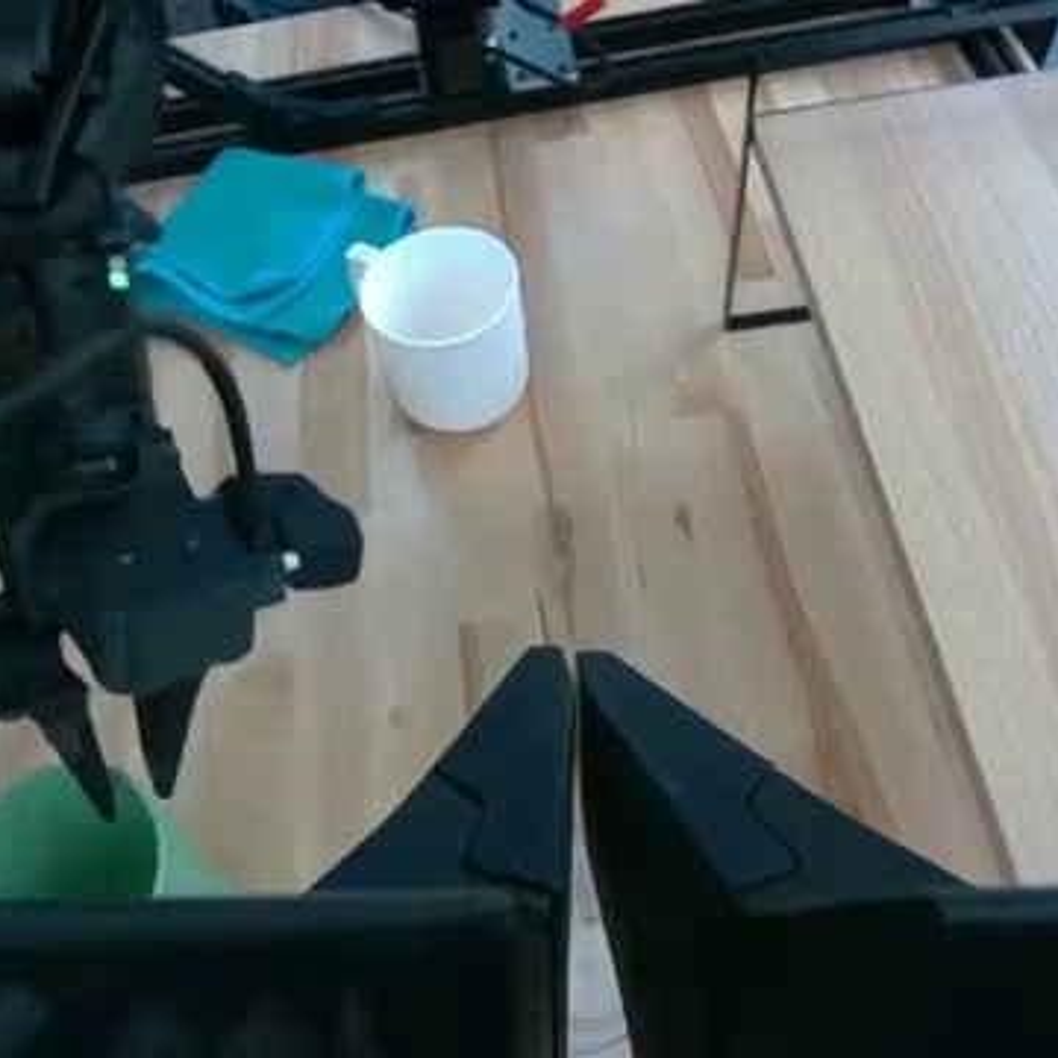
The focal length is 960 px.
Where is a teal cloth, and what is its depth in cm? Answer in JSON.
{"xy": [242, 268], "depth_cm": 64.0}
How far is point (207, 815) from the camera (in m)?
0.470
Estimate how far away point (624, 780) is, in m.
0.083
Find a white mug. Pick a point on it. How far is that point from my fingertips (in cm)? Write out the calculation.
Where the fingertips would meet: at (591, 688), depth: about 10.9 cm
White mug: at (436, 283), depth: about 53.7 cm
Forward = object depth - fingertip depth = 53.7 - 10.9 = 42.8 cm
Right of the fingertips: about -4.5 cm
Down from the fingertips: about -15.5 cm
Total distance = sqrt(forward^2 + right^2 + down^2) = sqrt(42.8^2 + (-4.5)^2 + (-15.5)^2) = 45.7 cm
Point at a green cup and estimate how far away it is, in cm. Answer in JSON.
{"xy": [39, 850], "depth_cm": 38.5}
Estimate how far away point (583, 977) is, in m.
0.415
